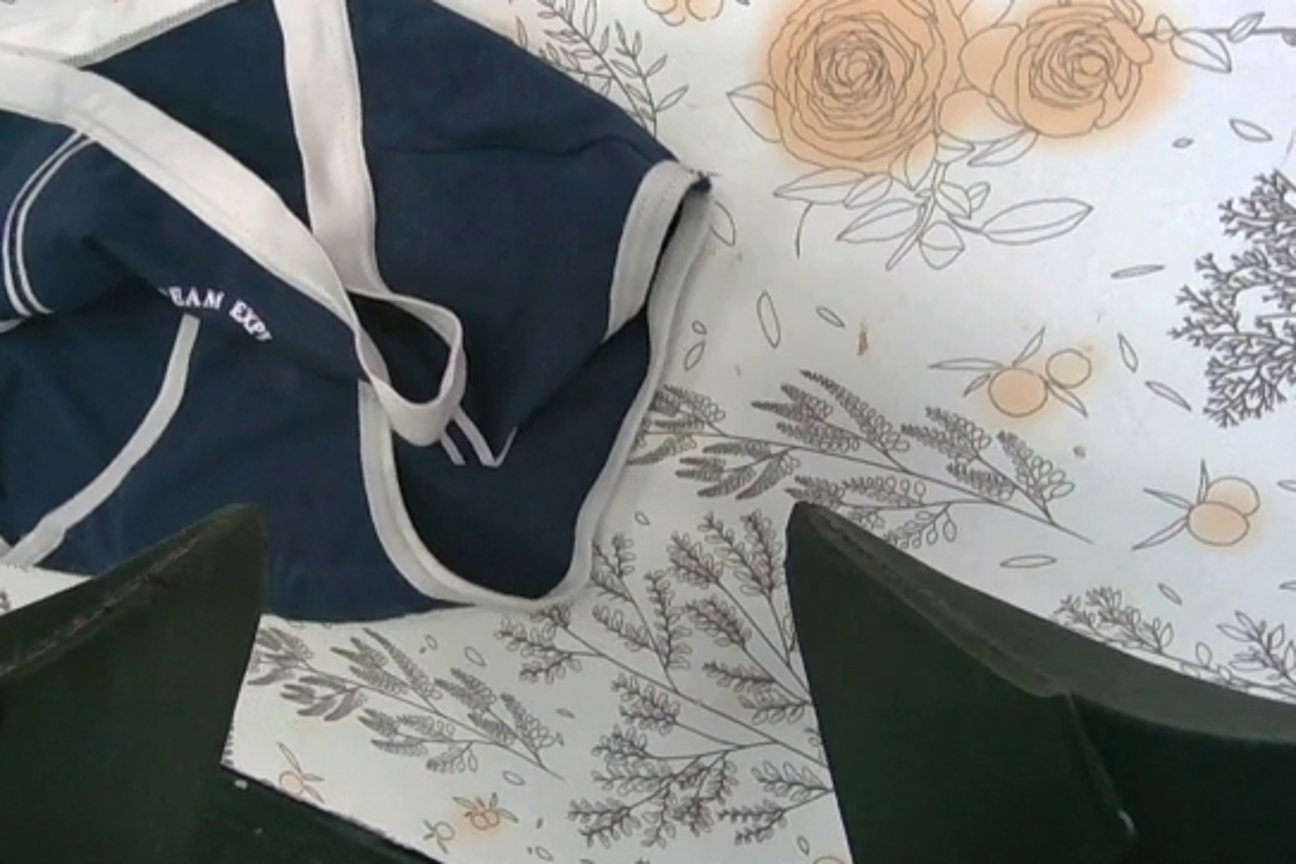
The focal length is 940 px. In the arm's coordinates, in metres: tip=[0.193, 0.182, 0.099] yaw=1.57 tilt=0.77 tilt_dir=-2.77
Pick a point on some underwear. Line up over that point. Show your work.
Underwear: pixel (254, 232)
Where the gripper would land: (650, 429)
Error right in the picture ≈ -0.090 m
Error up in the picture ≈ 0.048 m
Picture right, in the arm's axes = (cos(yaw), sin(yaw)) = (cos(1.57), sin(1.57)) = (0.001, 1.000)
Picture up, in the arm's axes = (-sin(yaw), cos(yaw)) = (-1.000, 0.001)
Move = error right × picture right + error up × picture up = -0.090 × (0.001, 1.000) + 0.048 × (-1.000, 0.001) = (-0.048, -0.090) m
New position = tip + move = (0.193, 0.182) + (-0.048, -0.090) = (0.145, 0.092) m
Length of the move = √((-0.048)² + (-0.090)²) = 0.102 m
Lined up before the move (within 0.02 m)? 0.102 ≥ 0.02, so no
